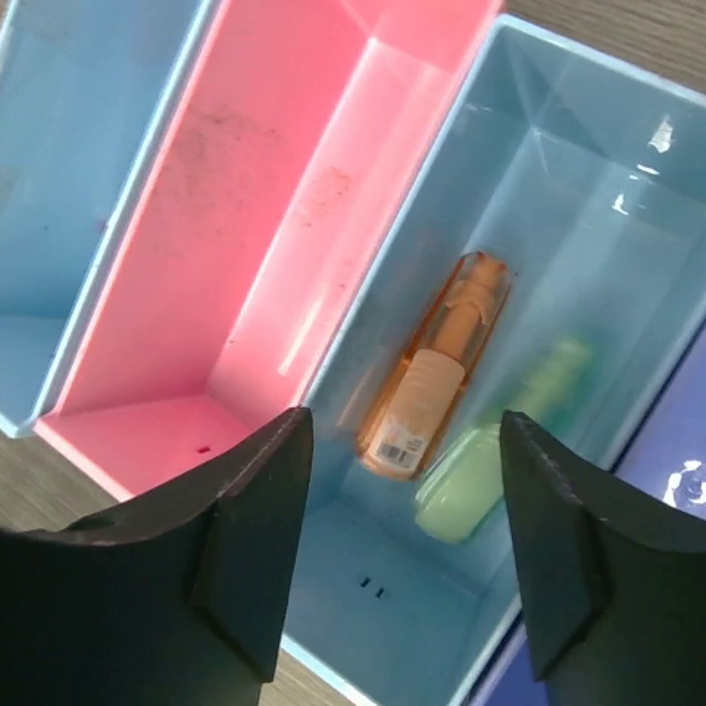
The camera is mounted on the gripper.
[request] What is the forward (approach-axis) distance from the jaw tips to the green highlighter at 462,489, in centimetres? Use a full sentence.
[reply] Along where the gripper points, the separation between its tips and the green highlighter at 462,489 is 0.9 centimetres.
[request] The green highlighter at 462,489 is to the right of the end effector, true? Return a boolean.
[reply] true
